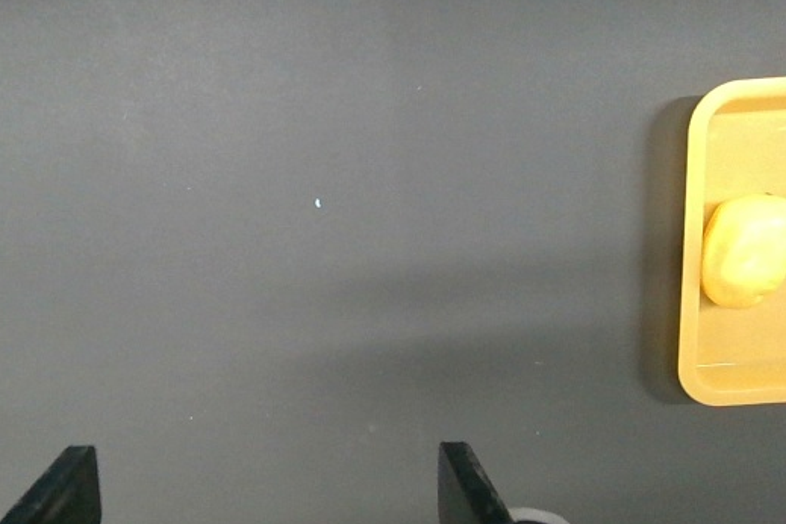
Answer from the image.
1. Please say whether the potato located at <747, 249> lies to the right of the robot's hand. Format: JSON
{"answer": true}
2. How far should the end effector advance along its axis to be level with the potato located at <747, 249> (metres)? Format: JSON
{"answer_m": 0.279}
3. How much up-down offset separates the potato located at <747, 249> from the TCP's approach line in the tool frame (metres)? Format: JSON Use signs: + is up.
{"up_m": 0.047}
